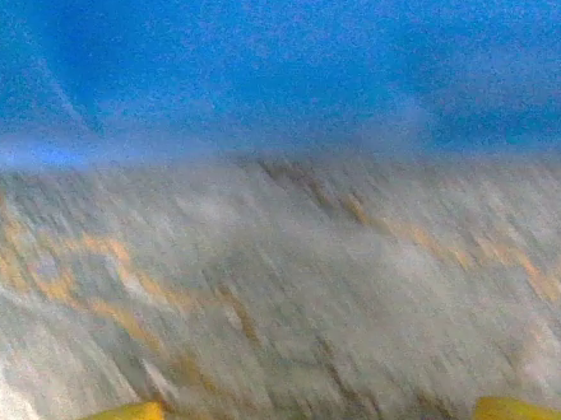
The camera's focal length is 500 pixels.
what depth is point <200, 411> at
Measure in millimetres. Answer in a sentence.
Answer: The range from the camera to point <200, 411> is 98 mm.
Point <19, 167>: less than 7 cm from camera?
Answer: no
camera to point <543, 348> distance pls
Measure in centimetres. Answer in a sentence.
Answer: The camera sees point <543, 348> at a depth of 9.5 cm.
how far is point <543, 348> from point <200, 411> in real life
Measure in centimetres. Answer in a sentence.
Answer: The real-world distance between point <200, 411> and point <543, 348> is approximately 7.0 cm.
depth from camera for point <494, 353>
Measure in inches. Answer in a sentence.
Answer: The estimated depth of point <494, 353> from the camera is 3.7 in.
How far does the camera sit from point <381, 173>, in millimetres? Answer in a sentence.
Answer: Point <381, 173> is at a depth of 97 mm.
